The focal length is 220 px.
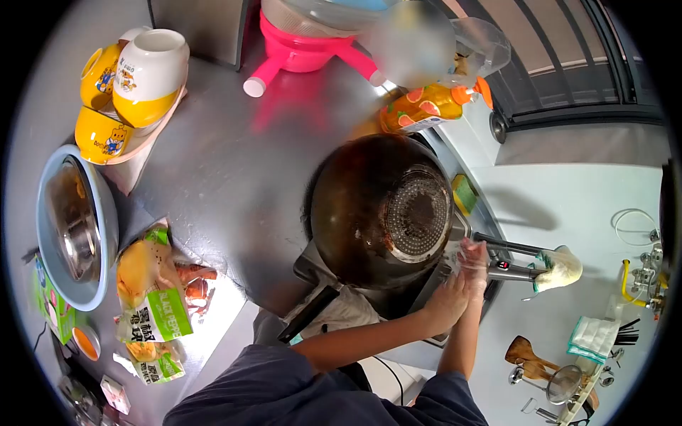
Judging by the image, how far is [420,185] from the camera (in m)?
0.373

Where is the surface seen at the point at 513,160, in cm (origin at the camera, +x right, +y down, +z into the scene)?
(48.0, -15.0, 45.9)

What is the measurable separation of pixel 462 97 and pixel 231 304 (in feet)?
1.997

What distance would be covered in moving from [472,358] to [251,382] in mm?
422

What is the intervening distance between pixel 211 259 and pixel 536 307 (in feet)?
3.045

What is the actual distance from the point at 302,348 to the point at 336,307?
0.181m

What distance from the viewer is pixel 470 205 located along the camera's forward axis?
0.588 meters

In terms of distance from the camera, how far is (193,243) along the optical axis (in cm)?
36.0

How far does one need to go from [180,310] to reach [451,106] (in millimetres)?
657

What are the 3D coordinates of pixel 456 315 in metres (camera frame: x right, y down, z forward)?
(0.207, 0.184, 0.325)

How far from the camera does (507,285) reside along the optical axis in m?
0.661

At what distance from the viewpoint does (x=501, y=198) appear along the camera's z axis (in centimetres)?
55.5

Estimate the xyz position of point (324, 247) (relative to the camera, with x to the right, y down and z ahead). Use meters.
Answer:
(-0.032, 0.061, 0.400)

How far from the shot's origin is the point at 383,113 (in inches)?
18.39

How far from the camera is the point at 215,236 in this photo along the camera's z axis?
0.380 meters

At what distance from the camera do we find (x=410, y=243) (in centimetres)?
37.0

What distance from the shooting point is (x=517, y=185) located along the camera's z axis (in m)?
0.479
